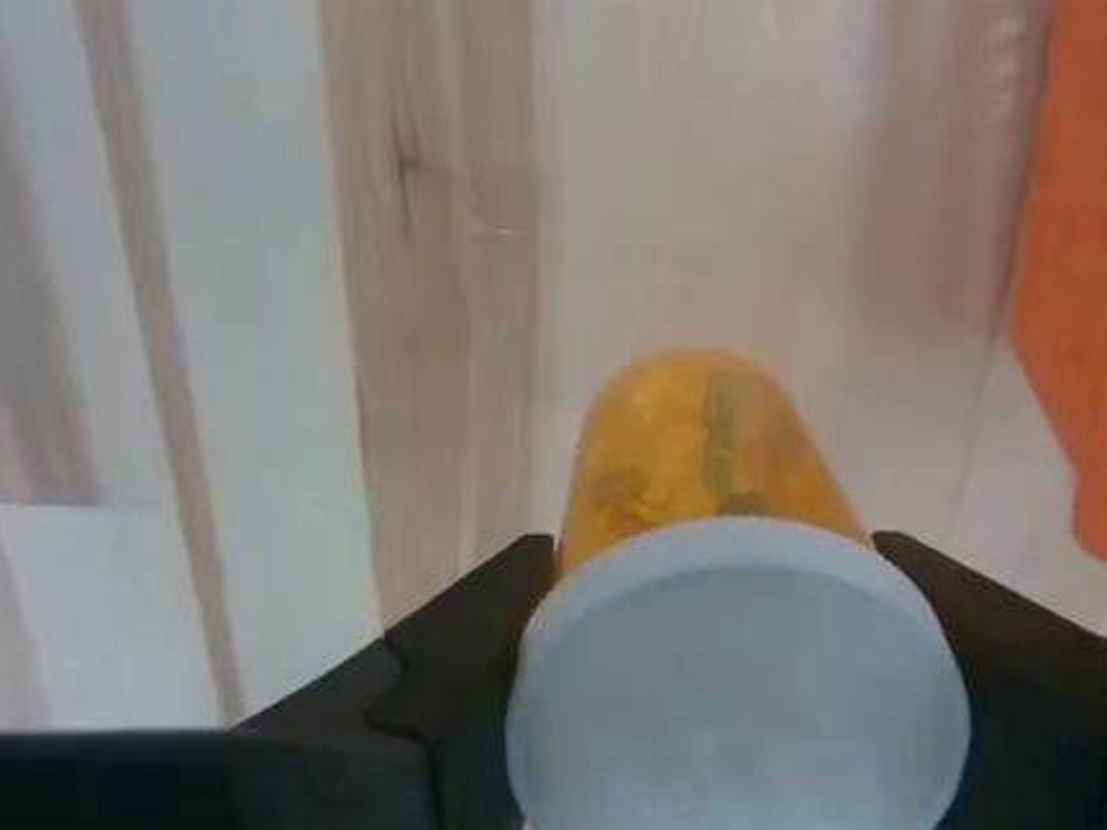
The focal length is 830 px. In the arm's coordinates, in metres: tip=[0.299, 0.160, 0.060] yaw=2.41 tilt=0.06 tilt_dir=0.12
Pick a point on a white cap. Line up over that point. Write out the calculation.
White cap: at (741, 721)
Spot straight below the gripper: (714, 562)
Gap right in the image ≈ 0.001 m
Gap up in the image ≈ 0.008 m, after correcting for the viewing angle (in raw pixels, the point is below the landing spot)
Image right, in the arm's axes = (cos(yaw), sin(yaw)) = (cos(2.41), sin(2.41)) = (-0.744, 0.668)
Image up, in the arm's axes = (-sin(yaw), cos(yaw)) = (-0.668, -0.744)
Move = gap right · image right + gap up · image up = 0.001 · (-0.744, 0.668) + 0.008 · (-0.668, -0.744) = (-0.006, -0.005) m
Target = tip + move = (0.299, 0.160) + (-0.006, -0.005) = (0.293, 0.155) m
Length of the move = √((-0.006)² + (-0.005)²) = 0.008 m
Already lined up (within 0.02 m)? 0.008 < 0.02, so yes
